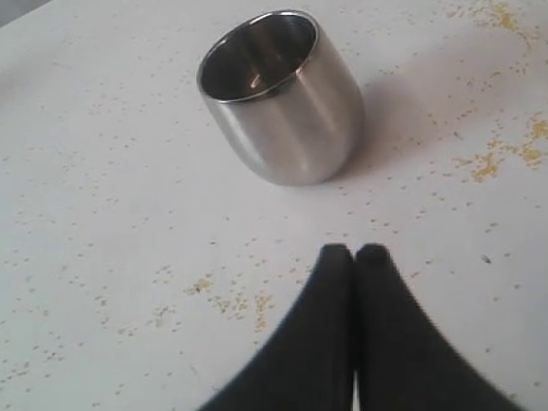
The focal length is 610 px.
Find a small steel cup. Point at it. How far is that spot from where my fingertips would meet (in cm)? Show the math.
Where the fingertips would meet: at (353, 289), depth ≈ 12.0 cm
Small steel cup: at (277, 85), depth ≈ 27.6 cm
Forward = object depth - fingertip depth = 27.6 - 12.0 = 15.6 cm
Right of the fingertips ≈ -3.3 cm
Down from the fingertips ≈ -5.1 cm
Straight-line distance = √(forward² + right² + down²) = √(15.6² + (-3.3)² + (-5.1)²) = 16.7 cm
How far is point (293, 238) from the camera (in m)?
0.309
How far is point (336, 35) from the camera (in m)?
0.423
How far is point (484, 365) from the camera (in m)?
0.231
